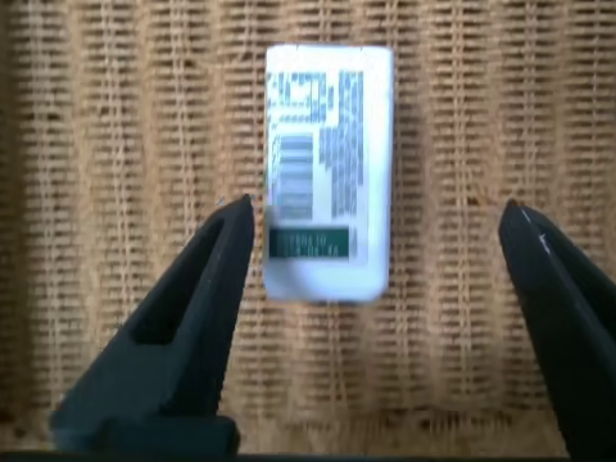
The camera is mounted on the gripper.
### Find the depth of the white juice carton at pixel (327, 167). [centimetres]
13.2 cm.

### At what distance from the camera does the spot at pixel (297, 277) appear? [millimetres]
134 mm.

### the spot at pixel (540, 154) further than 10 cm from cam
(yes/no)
Yes.

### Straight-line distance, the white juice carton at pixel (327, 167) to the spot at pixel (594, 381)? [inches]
3.5 in.

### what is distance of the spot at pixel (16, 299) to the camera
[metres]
0.186 m.

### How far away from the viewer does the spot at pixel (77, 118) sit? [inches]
7.2 in.

